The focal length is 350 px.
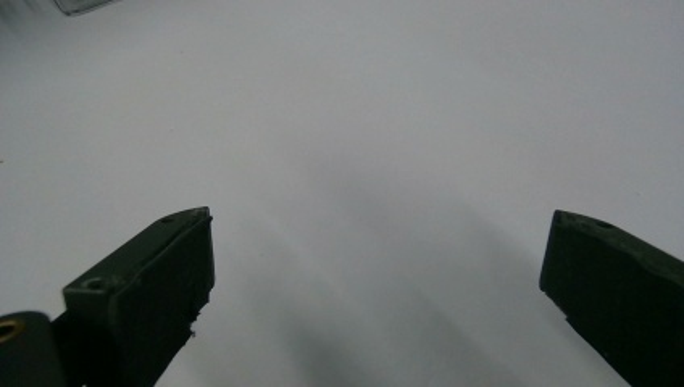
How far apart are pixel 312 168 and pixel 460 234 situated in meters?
0.073

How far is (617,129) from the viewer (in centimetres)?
17.4

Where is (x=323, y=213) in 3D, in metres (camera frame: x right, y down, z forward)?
(-0.008, 0.009, 0.152)

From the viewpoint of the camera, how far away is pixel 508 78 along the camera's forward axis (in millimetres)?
201

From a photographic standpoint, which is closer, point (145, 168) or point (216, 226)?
point (216, 226)

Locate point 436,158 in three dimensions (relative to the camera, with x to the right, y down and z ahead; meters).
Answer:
(0.045, -0.017, 0.168)

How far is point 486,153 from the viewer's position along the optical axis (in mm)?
169

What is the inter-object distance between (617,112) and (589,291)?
0.152m

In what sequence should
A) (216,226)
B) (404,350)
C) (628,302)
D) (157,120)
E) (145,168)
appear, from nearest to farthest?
(628,302) → (404,350) → (216,226) → (145,168) → (157,120)

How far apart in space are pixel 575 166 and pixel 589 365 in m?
0.088

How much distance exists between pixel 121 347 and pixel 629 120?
0.749 feet

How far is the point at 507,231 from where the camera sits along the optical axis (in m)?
0.144

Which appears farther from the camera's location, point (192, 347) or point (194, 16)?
point (194, 16)

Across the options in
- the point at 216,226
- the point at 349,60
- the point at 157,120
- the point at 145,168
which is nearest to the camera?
the point at 216,226

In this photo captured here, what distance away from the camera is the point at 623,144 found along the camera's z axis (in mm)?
169

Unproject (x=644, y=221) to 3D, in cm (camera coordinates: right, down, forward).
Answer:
(12.5, 1.2, 14.3)

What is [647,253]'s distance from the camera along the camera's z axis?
0.067 metres

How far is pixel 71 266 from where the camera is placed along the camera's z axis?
0.464 feet

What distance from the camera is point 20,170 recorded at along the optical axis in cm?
17.3

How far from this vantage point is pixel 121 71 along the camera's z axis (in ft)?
0.717

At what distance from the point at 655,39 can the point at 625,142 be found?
105mm

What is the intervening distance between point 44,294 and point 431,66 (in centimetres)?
21.8
